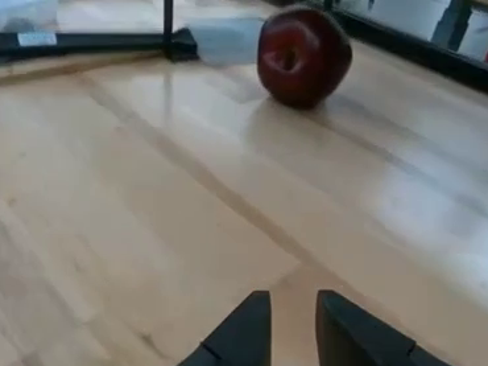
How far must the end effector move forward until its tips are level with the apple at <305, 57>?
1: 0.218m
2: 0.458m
1
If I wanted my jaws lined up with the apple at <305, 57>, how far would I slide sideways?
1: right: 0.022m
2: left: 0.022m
1
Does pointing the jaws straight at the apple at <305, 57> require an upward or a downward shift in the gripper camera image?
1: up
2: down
1
